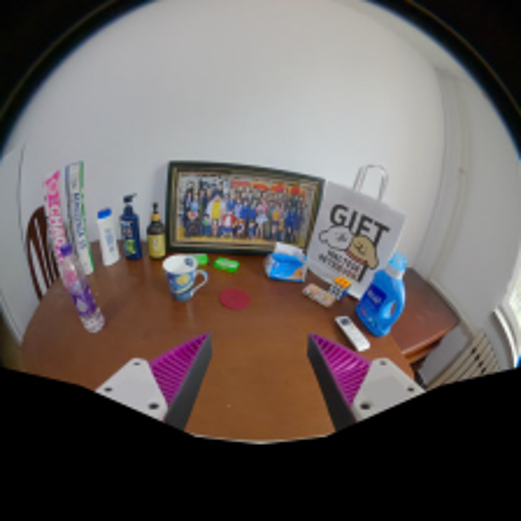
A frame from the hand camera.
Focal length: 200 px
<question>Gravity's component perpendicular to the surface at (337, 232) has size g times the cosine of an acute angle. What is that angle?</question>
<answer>87°</answer>
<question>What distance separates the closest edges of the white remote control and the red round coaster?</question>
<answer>26 cm</answer>
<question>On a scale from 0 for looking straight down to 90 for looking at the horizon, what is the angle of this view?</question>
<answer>60°</answer>
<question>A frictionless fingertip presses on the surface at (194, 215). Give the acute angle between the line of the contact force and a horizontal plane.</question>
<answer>11°</answer>
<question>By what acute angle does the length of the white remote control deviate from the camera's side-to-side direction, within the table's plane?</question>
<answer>75°</answer>
